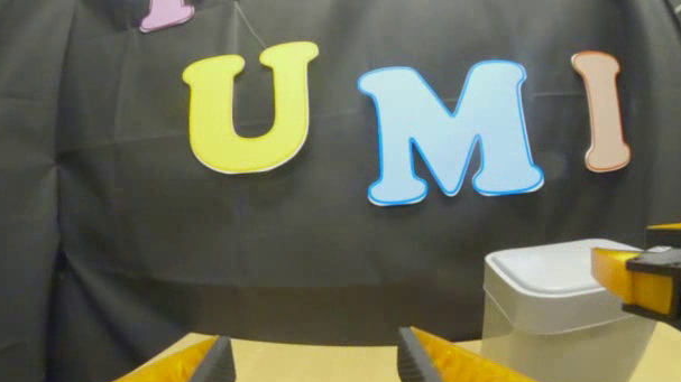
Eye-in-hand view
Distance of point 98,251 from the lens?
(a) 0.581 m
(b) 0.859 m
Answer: b
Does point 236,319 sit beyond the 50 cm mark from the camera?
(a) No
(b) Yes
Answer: b
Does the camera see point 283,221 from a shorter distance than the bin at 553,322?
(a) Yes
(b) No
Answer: b
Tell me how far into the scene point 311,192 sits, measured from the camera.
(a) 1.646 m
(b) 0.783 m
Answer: b
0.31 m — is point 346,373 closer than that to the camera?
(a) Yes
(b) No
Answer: b
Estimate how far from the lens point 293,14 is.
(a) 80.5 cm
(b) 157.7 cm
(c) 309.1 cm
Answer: a
